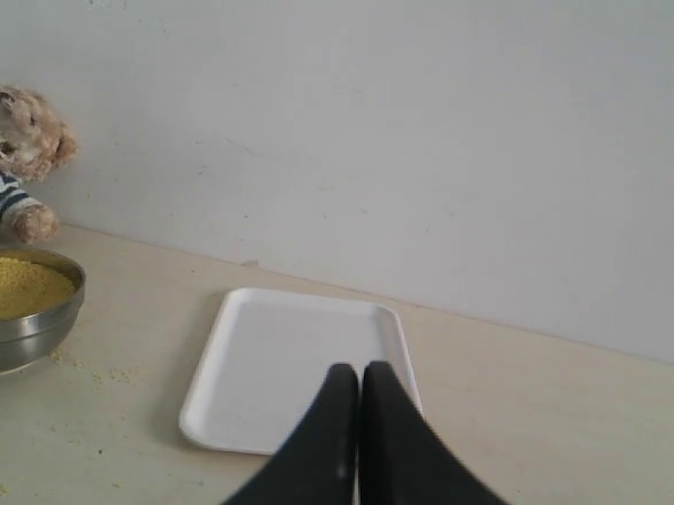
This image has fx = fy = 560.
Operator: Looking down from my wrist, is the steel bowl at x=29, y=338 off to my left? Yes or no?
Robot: Yes.
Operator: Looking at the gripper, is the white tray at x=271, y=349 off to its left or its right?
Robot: Left for the white tray at x=271, y=349.
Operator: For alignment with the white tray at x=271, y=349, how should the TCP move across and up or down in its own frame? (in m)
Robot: It's 0.087 metres to the left and 0.210 metres down.
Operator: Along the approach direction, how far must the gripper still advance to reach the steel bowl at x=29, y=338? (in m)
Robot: 0.284 metres along the approach axis.
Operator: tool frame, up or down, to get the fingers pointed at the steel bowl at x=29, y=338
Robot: In gripper coordinates, pointing straight at the steel bowl at x=29, y=338 requires the gripper to move down.
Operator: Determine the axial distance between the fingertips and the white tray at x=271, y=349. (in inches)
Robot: Around 15.1 inches to go.
